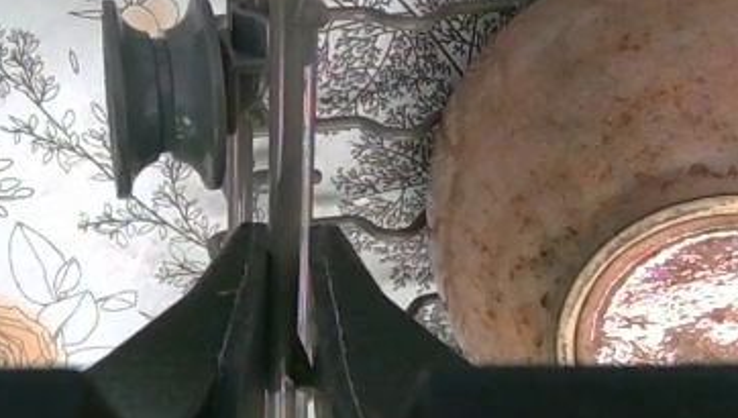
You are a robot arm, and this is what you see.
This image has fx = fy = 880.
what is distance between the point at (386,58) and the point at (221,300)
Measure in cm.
Close to 13.2 cm.
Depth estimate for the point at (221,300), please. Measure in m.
Around 0.106 m.
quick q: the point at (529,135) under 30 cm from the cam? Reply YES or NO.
YES
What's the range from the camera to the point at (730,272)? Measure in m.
Maybe 0.168 m.
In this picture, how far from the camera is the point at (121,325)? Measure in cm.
It's 24.2 cm away.
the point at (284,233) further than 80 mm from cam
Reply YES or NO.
YES
